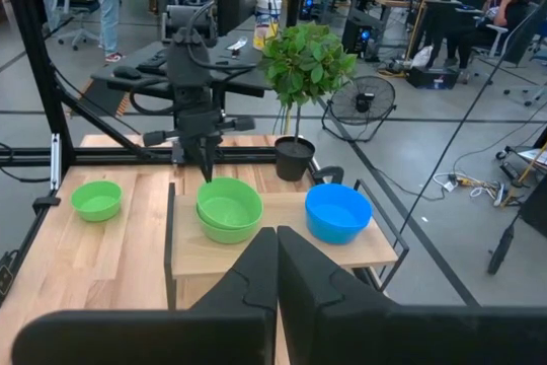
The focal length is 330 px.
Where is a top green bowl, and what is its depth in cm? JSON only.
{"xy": [229, 201], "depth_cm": 63.2}
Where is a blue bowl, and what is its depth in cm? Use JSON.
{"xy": [339, 208], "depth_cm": 62.9}
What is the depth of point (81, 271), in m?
0.67
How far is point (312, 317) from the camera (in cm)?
6.7
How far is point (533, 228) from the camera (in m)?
2.15
